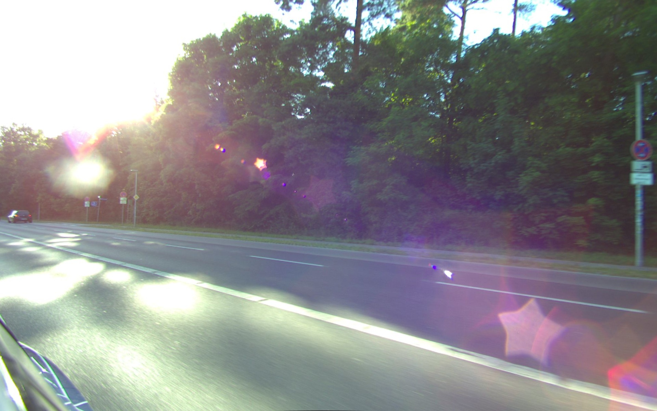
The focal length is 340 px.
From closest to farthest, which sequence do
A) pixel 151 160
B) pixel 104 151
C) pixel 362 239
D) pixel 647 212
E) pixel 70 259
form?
pixel 70 259, pixel 647 212, pixel 362 239, pixel 151 160, pixel 104 151

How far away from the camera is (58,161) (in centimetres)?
5380

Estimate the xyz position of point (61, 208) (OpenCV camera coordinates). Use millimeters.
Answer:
(-39744, 576, 51787)

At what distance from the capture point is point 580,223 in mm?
11907

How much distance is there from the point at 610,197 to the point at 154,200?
34.4 metres

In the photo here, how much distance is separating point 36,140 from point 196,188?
71917mm

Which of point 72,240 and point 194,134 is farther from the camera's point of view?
point 194,134

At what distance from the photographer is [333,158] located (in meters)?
19.9

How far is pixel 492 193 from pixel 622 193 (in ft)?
15.3

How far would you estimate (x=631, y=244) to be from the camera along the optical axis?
1216 centimetres

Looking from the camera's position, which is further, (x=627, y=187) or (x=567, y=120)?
(x=567, y=120)

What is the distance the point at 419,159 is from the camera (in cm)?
1829

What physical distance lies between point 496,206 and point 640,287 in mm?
8098

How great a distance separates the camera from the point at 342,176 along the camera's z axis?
20.2 m

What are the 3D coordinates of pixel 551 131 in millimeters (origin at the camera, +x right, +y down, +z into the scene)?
(8861, -2759, 13253)

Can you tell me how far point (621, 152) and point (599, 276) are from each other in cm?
779

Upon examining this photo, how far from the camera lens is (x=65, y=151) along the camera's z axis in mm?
54159

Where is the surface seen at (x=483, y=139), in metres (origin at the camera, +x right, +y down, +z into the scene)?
(6.84, -2.69, 14.57)

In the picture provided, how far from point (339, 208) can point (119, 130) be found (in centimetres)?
3943

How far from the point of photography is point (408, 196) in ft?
56.5

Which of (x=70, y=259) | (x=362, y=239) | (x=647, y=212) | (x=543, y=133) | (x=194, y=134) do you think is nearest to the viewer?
(x=70, y=259)

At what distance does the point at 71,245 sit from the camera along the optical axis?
15.5m
